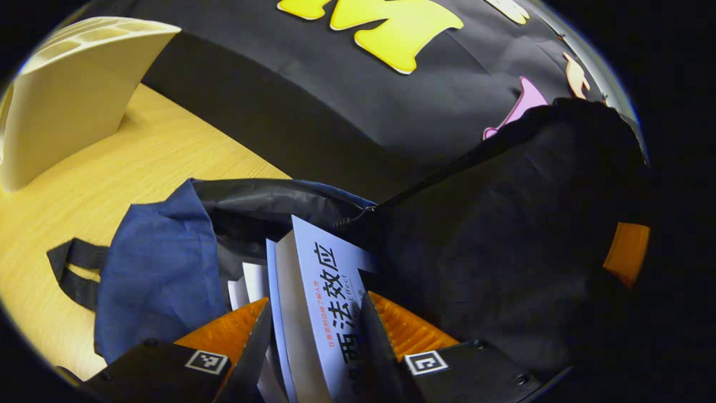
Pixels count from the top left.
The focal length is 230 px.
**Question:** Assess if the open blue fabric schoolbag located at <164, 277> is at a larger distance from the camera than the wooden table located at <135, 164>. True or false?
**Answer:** False.

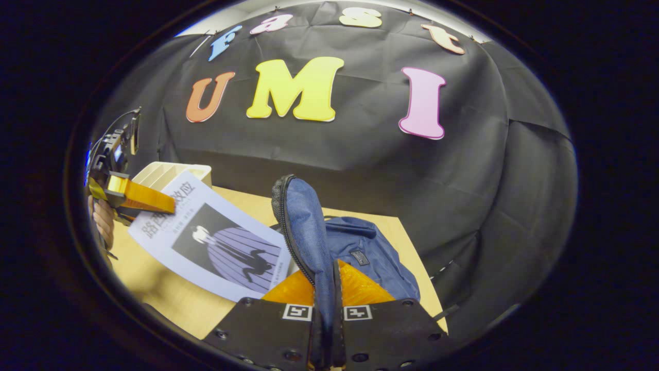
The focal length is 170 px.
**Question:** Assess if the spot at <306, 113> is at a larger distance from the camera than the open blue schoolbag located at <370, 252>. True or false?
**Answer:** True.

